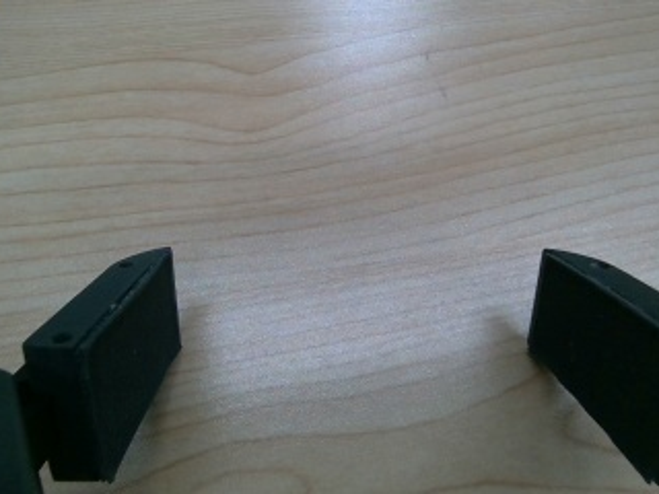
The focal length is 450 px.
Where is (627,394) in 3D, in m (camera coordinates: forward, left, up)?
(0.069, -0.045, -0.023)

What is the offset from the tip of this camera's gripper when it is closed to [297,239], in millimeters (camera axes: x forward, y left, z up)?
(2, 14, 9)

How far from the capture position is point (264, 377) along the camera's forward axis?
0.099 m

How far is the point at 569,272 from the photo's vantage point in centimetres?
8.0

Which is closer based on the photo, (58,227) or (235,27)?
(58,227)

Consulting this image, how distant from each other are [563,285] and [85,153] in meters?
0.127

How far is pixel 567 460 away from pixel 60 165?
147 millimetres

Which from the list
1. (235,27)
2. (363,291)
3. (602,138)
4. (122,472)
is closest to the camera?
(122,472)

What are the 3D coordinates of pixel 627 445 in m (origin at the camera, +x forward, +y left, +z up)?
(0.070, -0.046, -0.031)

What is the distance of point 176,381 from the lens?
9.8cm

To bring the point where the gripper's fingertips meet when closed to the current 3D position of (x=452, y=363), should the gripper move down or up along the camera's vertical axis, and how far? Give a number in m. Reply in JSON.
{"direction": "down", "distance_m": 0.019}

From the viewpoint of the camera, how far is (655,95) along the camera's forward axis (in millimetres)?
143

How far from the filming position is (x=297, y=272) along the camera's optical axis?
0.112 meters

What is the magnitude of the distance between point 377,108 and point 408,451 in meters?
0.097

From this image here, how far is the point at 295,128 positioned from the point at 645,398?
105 millimetres

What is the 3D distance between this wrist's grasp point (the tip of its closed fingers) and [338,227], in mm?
14

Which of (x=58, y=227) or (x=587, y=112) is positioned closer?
(x=58, y=227)

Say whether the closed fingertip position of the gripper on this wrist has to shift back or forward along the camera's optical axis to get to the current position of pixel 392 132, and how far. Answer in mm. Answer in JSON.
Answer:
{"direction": "forward", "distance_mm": 20}

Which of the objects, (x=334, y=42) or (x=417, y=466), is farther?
(x=334, y=42)

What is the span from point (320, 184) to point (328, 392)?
5.6cm

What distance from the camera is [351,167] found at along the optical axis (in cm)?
12.7

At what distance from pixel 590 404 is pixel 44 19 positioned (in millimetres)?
198

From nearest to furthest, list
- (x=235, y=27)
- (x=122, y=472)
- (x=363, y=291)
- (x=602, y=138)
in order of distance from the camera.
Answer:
1. (x=122, y=472)
2. (x=363, y=291)
3. (x=602, y=138)
4. (x=235, y=27)

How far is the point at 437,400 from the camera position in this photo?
98 mm

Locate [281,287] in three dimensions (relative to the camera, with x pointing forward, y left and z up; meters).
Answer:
(0.110, 0.012, -0.010)

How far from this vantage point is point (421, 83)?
0.144 metres

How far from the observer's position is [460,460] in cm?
9.2
